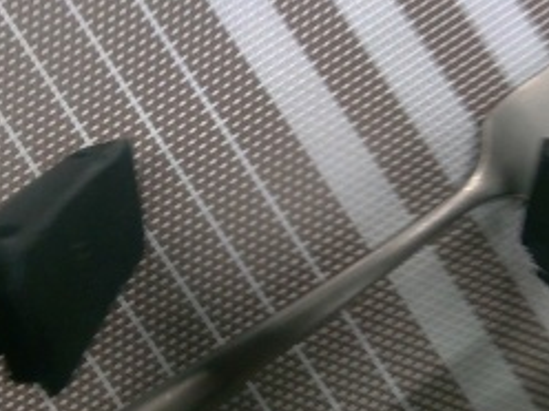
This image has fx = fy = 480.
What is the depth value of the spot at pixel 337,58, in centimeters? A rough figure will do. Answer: 11 centimeters
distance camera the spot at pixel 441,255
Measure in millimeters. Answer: 105 millimeters
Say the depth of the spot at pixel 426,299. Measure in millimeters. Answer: 105 millimeters
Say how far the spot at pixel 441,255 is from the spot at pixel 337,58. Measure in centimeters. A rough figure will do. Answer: 5 centimeters
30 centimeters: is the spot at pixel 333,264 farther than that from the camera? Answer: no
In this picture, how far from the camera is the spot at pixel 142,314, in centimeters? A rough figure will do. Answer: 11 centimeters
